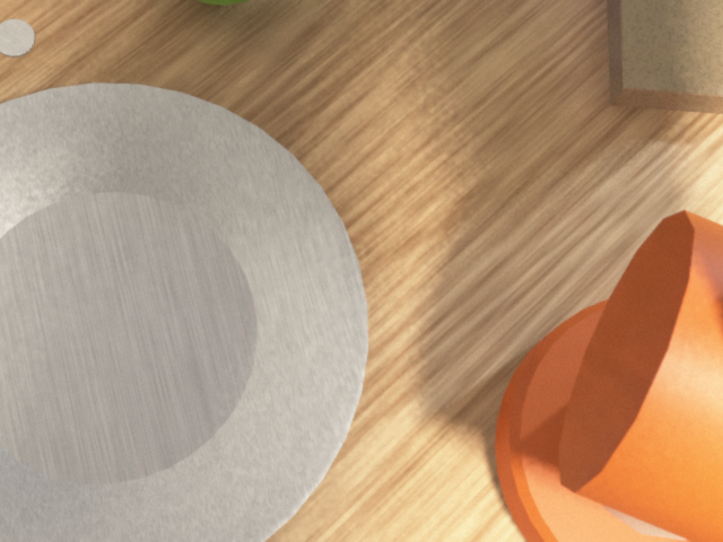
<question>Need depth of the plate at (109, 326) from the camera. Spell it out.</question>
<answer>Nineteen inches</answer>
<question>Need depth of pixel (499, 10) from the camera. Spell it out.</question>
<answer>Twenty-two inches</answer>
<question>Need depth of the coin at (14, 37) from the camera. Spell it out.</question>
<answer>Twenty inches</answer>
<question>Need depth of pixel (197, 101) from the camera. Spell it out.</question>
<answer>Twenty inches</answer>
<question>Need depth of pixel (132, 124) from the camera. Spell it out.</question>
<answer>Twenty inches</answer>
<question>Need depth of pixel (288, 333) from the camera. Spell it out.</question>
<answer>Nineteen inches</answer>
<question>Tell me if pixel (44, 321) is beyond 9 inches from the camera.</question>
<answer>Yes</answer>
